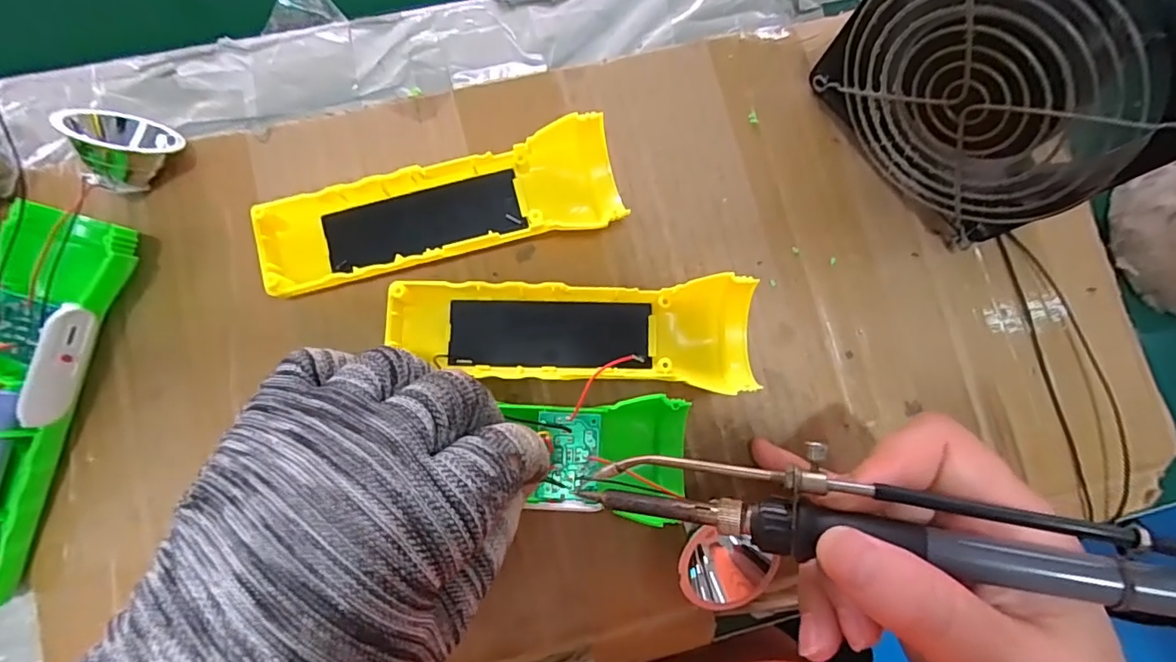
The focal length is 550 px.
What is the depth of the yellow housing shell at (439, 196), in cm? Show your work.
Edges: (258, 260), (610, 165)
True size ~ 16.8 cm
Size in pixels = sqrt((610 - 258)**2 + (260 - 165)**2) = 365 px
Distance from the camera = focal length * true size / size in pixels = 550 * 16.8 / 365 = 25.3 cm
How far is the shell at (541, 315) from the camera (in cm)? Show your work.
Edges: (385, 340), (747, 333)
True size ~ 16.5 cm
Size in pixels = sqrt((747 - 385)**2 + (340 - 333)**2) = 362 px
Distance from the camera = focal length * true size / size in pixels = 550 * 16.5 / 362 = 25.1 cm
